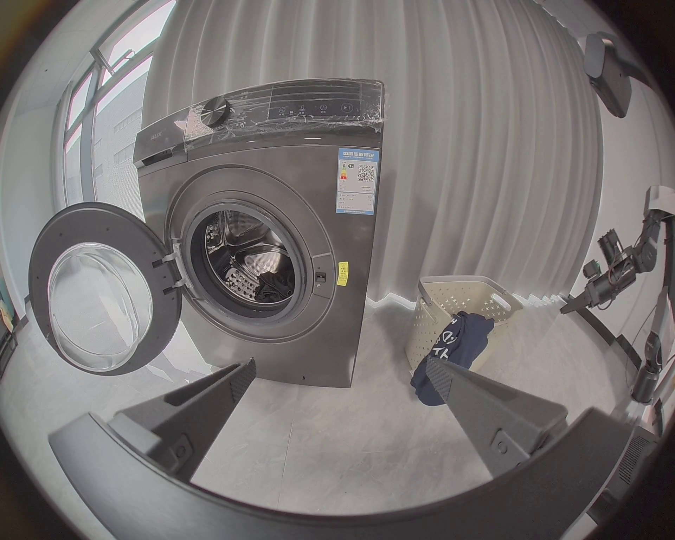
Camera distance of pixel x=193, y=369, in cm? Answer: 57.5 cm
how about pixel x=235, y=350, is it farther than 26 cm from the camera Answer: yes
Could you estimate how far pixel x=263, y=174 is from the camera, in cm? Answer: 29.1 cm
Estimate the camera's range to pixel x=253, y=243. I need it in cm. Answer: 67.7 cm
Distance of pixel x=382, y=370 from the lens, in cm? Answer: 66.9 cm
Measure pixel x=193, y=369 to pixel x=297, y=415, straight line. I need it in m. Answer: 0.478 m
